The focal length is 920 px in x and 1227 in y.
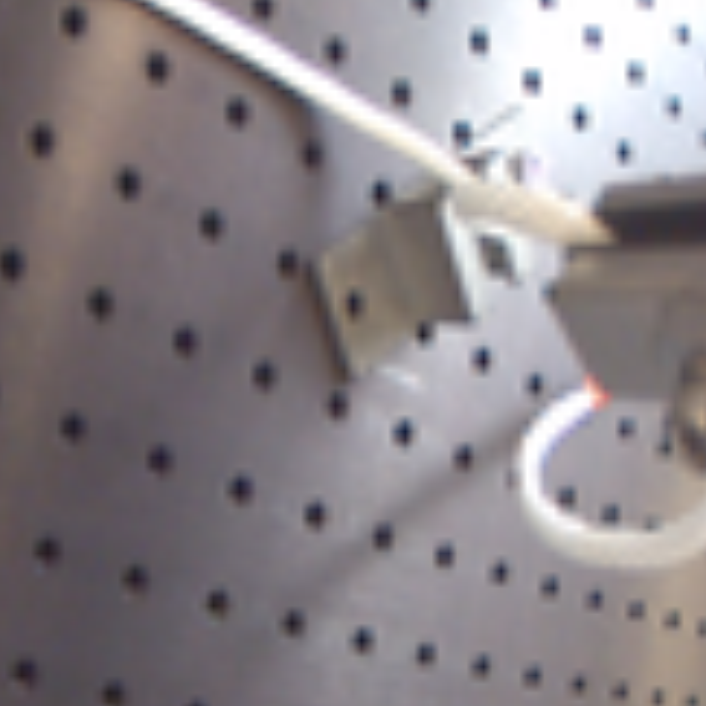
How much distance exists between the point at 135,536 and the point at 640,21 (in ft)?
0.775

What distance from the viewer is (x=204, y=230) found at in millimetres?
258

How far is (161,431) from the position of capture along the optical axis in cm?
24.0

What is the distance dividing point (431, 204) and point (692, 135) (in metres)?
0.158

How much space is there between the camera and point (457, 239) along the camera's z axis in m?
0.253

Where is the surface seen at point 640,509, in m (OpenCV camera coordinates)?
(0.111, 0.047, 0.343)

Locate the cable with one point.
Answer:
(196, 13)

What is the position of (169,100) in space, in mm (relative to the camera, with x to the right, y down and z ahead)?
(-49, -50, 238)

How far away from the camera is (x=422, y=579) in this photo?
11.32 inches

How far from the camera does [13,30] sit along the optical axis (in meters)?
0.215

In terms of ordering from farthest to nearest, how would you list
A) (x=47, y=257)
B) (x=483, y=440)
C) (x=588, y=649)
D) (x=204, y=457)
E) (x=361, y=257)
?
(x=588, y=649) > (x=483, y=440) > (x=361, y=257) > (x=204, y=457) > (x=47, y=257)

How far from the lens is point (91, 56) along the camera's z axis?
22.6cm

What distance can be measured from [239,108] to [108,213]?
4.8 cm

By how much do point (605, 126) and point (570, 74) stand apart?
0.87 inches

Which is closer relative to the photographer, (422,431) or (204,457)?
(204,457)

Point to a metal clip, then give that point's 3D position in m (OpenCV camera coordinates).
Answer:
[405, 291], at (0.016, -0.014, 0.277)

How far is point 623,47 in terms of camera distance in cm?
33.0

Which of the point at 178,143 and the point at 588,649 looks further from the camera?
the point at 588,649

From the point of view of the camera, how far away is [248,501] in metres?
0.256
